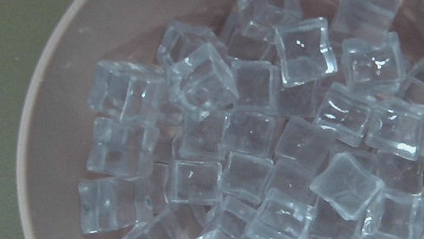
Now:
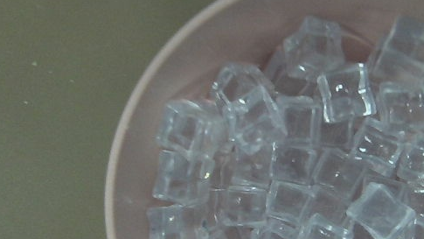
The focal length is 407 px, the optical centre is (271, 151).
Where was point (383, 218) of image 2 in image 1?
[350, 192]
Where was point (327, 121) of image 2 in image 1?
[284, 83]
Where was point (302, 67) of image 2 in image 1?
[253, 23]
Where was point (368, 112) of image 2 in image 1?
[329, 70]
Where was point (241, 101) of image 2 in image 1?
[187, 61]
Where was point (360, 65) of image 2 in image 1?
[320, 19]
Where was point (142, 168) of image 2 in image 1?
[72, 134]
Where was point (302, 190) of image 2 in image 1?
[261, 163]
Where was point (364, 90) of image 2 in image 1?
[325, 49]
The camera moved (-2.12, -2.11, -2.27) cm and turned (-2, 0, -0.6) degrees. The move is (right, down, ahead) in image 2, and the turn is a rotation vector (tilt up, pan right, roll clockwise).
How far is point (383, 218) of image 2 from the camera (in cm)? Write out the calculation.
Same point in image 1: (350, 192)
Lens distortion: small
With the camera's turn undone = (350, 192) rotated by (2, 0, 0.6) degrees = (349, 179)
Disparity in y = 179 - 218 = -39 px
Pixels from centre = 179 - 151 = 28 px
Depth = (focal length * move down - pixels from centre * move ahead) / disparity = (407 * (-2.11) - 28 * (-2.27)) / (-39) = (-858.77 - (-63.56)) / (-39) = -795.21 / (-39) = 20.4 cm
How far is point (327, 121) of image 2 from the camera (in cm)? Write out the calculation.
Same point in image 1: (284, 83)
Lens distortion: small
With the camera's turn undone = (284, 83) rotated by (2, 0, 0.6) degrees = (285, 68)
Disparity in y = 68 - 121 = -53 px
Pixels from centre = 68 - 151 = -83 px
Depth = (focal length * move down - pixels from centre * move ahead) / disparity = (407 * (-2.11) - (-83) * (-2.27)) / (-53) = (-858.77 - 188.41) / (-53) = -1047.18 / (-53) = 19.8 cm
